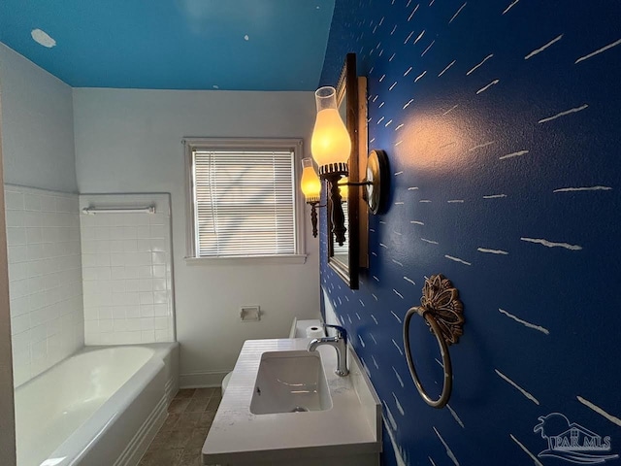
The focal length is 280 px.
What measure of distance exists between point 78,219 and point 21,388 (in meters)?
1.18

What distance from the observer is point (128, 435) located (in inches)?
61.4

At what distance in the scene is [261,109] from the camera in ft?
7.73

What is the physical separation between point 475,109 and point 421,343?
0.42 metres

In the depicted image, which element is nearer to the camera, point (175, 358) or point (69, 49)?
point (69, 49)

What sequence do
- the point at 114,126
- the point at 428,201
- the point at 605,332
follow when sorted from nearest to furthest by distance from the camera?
the point at 605,332 → the point at 428,201 → the point at 114,126

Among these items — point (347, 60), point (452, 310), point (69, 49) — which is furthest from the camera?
point (69, 49)

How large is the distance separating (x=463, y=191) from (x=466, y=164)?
0.13 ft

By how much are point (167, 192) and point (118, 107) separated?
778 millimetres

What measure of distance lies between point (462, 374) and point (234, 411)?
32.2 inches

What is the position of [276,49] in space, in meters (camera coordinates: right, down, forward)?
(-0.23, -1.20, 1.85)

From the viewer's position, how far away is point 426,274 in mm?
536

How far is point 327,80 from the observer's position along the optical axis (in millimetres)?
1800

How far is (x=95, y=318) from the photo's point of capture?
7.54ft

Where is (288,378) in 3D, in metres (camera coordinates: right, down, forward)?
(-0.10, 0.69, 1.35)

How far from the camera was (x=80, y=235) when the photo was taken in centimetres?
227

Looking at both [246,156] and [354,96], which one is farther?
[246,156]

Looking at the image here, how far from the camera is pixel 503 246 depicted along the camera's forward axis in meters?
0.34

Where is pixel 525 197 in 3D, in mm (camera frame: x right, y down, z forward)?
(234, -39, 307)

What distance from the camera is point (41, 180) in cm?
195

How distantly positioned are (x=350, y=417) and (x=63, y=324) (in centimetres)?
229

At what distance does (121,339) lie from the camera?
2.31m
